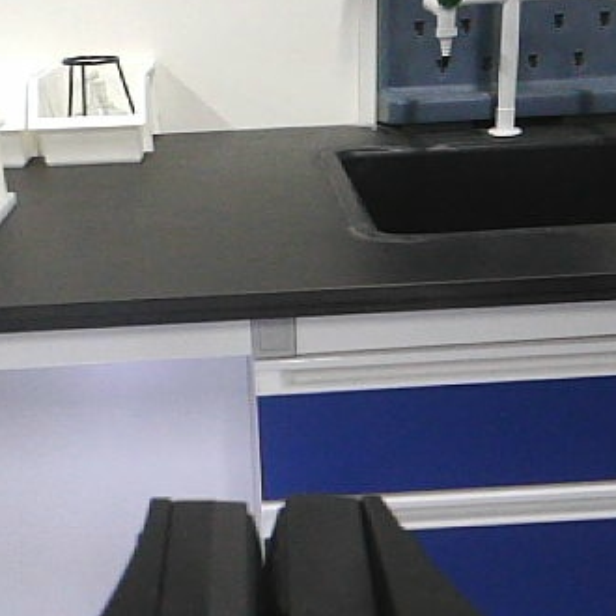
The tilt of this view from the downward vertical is 68 degrees.
